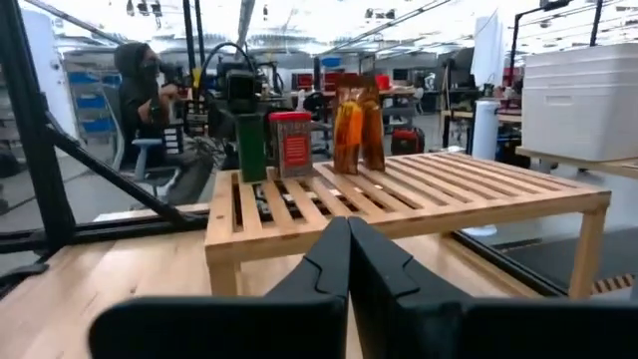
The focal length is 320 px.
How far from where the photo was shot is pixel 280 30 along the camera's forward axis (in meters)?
4.714

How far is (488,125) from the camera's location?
2040 mm

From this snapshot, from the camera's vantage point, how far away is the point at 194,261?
54.6cm

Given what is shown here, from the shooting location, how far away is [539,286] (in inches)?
16.98

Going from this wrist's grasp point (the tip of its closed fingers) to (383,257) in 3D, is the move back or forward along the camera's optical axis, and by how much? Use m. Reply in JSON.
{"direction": "back", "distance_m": 0.035}

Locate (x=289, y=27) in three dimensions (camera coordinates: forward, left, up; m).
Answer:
(4.719, 0.408, 2.198)

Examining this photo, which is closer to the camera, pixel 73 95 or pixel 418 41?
pixel 73 95

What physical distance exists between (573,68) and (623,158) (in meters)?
0.307

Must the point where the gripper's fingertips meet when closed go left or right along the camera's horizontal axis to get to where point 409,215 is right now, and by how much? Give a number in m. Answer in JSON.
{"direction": "right", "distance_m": 0.071}

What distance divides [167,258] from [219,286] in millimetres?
353

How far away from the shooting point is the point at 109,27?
4.385 metres

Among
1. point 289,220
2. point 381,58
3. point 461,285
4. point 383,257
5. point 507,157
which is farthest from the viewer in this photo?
point 381,58

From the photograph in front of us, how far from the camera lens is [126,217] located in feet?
2.381

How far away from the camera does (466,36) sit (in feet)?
16.686

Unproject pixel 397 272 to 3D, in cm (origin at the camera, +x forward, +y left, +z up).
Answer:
(6.6, -1.6, -2.0)

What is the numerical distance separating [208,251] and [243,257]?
28 mm

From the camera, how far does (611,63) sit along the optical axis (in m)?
0.837

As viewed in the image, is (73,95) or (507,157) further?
(73,95)

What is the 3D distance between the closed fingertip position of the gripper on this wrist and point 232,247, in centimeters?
17.1

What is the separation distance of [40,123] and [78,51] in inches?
193.42

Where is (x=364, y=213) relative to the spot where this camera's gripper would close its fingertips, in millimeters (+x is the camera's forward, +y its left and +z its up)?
(194, -34, -16)

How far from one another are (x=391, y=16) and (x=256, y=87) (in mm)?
5026

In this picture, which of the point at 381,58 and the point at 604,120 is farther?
the point at 381,58

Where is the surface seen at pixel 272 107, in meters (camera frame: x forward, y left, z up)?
(0.539, 0.075, 0.117)

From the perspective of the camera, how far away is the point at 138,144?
2.520 metres

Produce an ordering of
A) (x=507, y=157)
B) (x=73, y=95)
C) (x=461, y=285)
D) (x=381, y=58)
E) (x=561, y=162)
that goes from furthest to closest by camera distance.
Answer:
(x=381, y=58) > (x=73, y=95) > (x=507, y=157) > (x=561, y=162) > (x=461, y=285)

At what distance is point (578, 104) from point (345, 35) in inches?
172.71
